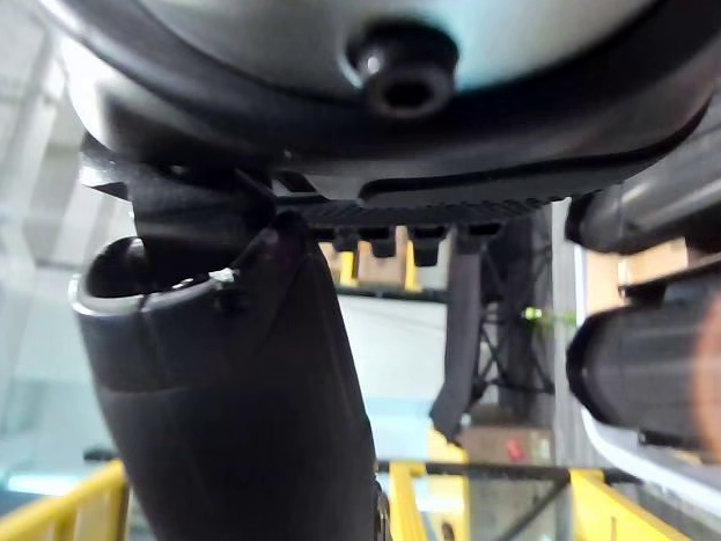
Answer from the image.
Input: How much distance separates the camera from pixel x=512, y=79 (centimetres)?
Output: 5.2 centimetres
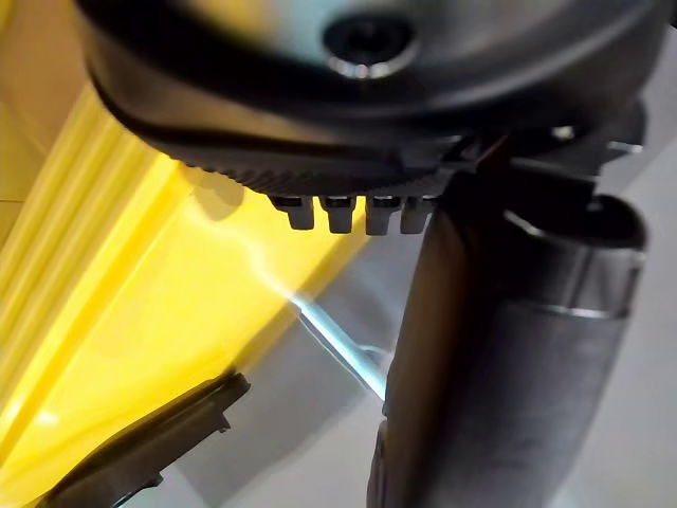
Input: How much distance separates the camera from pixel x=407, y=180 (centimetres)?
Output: 6.4 centimetres
